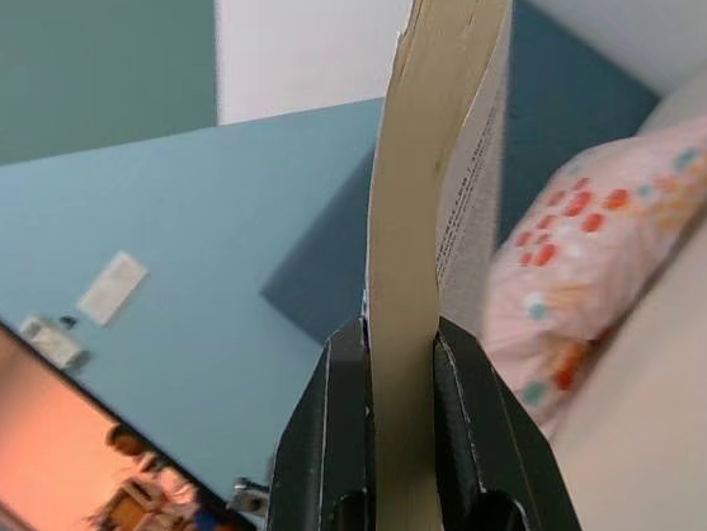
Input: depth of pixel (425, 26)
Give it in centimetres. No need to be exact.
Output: 9 centimetres
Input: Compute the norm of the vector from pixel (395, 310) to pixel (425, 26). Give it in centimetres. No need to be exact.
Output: 5 centimetres
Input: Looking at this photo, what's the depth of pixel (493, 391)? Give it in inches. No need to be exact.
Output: 3 inches
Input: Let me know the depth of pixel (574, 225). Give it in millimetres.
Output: 729 millimetres
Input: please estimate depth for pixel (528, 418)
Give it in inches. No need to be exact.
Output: 3 inches
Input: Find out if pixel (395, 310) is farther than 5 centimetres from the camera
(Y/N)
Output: Y
